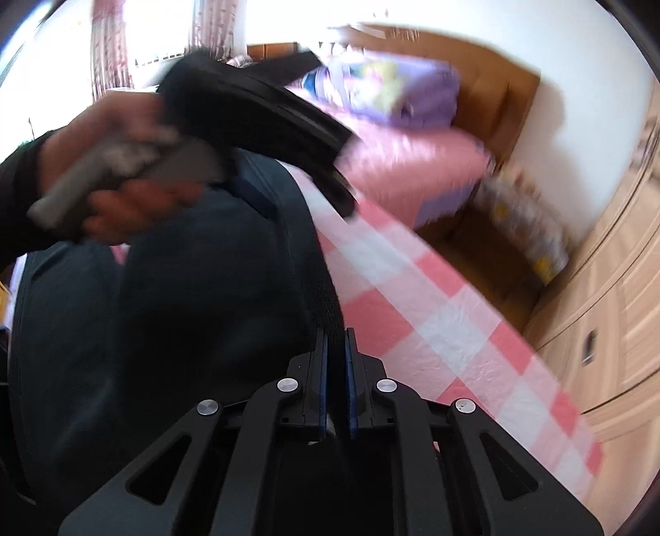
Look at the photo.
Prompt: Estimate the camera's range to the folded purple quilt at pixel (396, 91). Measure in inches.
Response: Maybe 31.0 in.

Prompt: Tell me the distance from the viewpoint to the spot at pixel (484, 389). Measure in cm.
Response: Estimated at 18.2 cm.

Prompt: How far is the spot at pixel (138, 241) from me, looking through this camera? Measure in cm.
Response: 21.1 cm or so.

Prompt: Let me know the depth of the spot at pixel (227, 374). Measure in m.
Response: Looks like 0.157 m.

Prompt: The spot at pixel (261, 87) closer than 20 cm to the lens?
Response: Yes

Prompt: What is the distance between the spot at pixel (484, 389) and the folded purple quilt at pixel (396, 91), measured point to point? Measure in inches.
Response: Best guess: 40.5 in.

